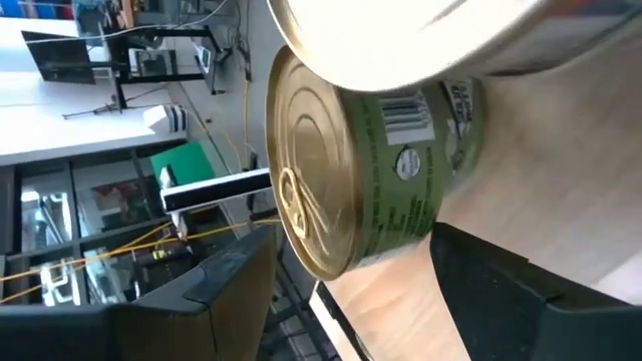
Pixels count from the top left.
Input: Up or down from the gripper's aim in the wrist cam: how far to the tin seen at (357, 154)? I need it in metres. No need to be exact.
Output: up 0.03
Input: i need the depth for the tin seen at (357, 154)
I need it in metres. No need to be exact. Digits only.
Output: 0.09
